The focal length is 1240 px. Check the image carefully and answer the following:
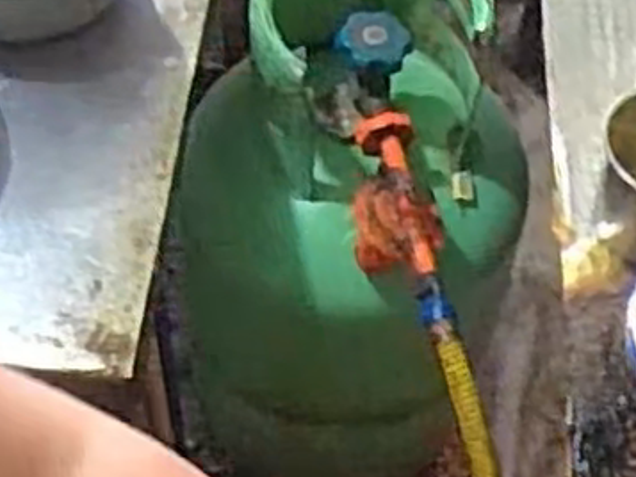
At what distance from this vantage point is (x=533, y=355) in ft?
4.826

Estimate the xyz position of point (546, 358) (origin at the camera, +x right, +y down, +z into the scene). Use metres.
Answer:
(0.269, 0.142, 1.466)

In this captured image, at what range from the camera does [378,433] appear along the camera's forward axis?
118.6cm

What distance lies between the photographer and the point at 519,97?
1686 mm

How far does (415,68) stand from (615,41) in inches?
8.60

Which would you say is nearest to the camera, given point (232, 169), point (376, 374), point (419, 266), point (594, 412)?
point (594, 412)

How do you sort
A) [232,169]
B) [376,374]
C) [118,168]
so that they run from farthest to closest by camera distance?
[376,374], [232,169], [118,168]

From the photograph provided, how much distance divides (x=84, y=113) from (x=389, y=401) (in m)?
0.458

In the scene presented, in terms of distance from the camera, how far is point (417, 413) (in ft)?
3.794

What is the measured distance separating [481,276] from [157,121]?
1.121 feet

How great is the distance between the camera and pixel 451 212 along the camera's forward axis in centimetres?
100.3

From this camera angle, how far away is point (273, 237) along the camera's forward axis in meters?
0.987

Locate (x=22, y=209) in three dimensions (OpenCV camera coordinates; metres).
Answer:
(-0.181, -0.018, 0.758)

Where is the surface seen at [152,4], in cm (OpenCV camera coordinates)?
(-11.9, -16.8, 88.6)

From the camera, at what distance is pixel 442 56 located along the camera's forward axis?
1.030m

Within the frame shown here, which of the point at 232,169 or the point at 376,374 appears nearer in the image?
the point at 232,169

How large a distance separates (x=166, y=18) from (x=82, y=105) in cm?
9.8

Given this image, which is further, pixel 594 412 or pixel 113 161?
pixel 113 161

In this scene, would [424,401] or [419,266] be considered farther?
[424,401]

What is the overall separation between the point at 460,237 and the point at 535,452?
49.8 cm

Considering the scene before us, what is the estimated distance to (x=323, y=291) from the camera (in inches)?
38.89

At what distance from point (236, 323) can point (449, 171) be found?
0.230 meters

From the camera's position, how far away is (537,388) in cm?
143.8
